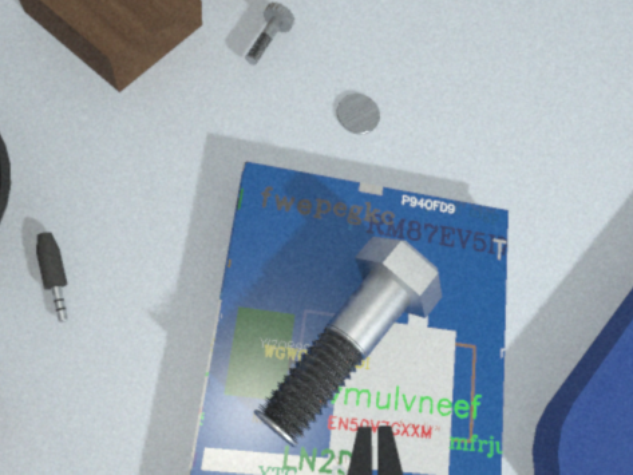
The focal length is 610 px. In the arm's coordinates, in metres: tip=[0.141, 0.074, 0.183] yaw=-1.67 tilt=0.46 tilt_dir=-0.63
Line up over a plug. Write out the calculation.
Plug: at (52, 270)
Spot straight below the gripper: (294, 439)
Gap right in the image ≈ -0.088 m
Gap up in the image ≈ 0.061 m
Image right, in the arm's axes = (cos(yaw), sin(yaw)) = (cos(-1.67), sin(-1.67)) = (-0.099, -0.995)
Image up, in the arm's axes = (-sin(yaw), cos(yaw)) = (0.995, -0.099)
Move = gap right * image right + gap up * image up = -0.088 * (-0.099, -0.995) + 0.061 * (0.995, -0.099) = (0.069, 0.082) m
New position = tip + move = (0.141, 0.074) + (0.069, 0.082) = (0.210, 0.156) m
Length of the move = sqrt(0.069^2 + 0.082^2) = 0.107 m
Lined up already (within 0.02 m)? 0.107 >= 0.02, so no
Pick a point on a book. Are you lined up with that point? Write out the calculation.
Book: at (307, 285)
Spot straight below the gripper: (294, 439)
Gap right in the image ≈ 0.005 m
Gap up in the image ≈ 0.057 m
Image right, in the arm's axes = (cos(yaw), sin(yaw)) = (cos(-1.67), sin(-1.67)) = (-0.099, -0.995)
Image up, in the arm's axes = (-sin(yaw), cos(yaw)) = (0.995, -0.099)
Move = gap right * image right + gap up * image up = 0.005 * (-0.099, -0.995) + 0.057 * (0.995, -0.099) = (0.056, -0.011) m
New position = tip + move = (0.141, 0.074) + (0.056, -0.011) = (0.197, 0.063) m
Length of the move = sqrt(0.056^2 + (-0.011)^2) = 0.057 m
Lined up (within 0.02 m)? 0.057 >= 0.02, so no
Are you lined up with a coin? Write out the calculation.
Coin: at (357, 114)
Spot straight below the gripper: (294, 439)
Gap right in the image ≈ 0.030 m
Gap up in the image ≈ 0.143 m
Image right, in the arm's axes = (cos(yaw), sin(yaw)) = (cos(-1.67), sin(-1.67)) = (-0.099, -0.995)
Image up, in the arm's axes = (-sin(yaw), cos(yaw)) = (0.995, -0.099)
Move = gap right * image right + gap up * image up = 0.030 * (-0.099, -0.995) + 0.143 * (0.995, -0.099) = (0.139, -0.044) m
New position = tip + move = (0.141, 0.074) + (0.139, -0.044) = (0.280, 0.030) m
Length of the move = sqrt(0.139^2 + (-0.044)^2) = 0.146 m
Lined up (within 0.02 m)? 0.146 >= 0.02, so no
